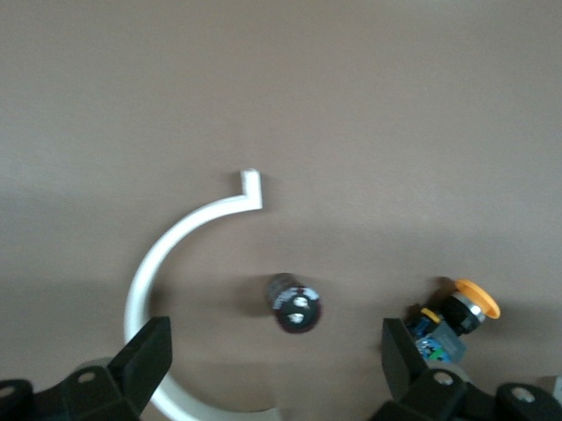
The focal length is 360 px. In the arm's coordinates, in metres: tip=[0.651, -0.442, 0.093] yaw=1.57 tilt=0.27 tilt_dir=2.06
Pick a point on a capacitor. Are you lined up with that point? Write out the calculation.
Capacitor: at (295, 303)
Spot straight below the gripper: (254, 295)
Error right in the image ≈ 0.020 m
Error up in the image ≈ 0.003 m
Image right, in the arm's axes = (cos(yaw), sin(yaw)) = (cos(1.57), sin(1.57)) = (0.001, 1.000)
Image up, in the arm's axes = (-sin(yaw), cos(yaw)) = (-1.000, 0.001)
Move = error right × image right + error up × image up = 0.020 × (0.001, 1.000) + 0.003 × (-1.000, 0.001) = (-0.003, 0.020) m
Target = tip + move = (0.651, -0.442) + (-0.003, 0.020) = (0.648, -0.422) m
Length of the move = √((-0.003)² + 0.020²) = 0.02022 m
Lined up (within 0.02 m)? 0.02022 ≥ 0.02, so no
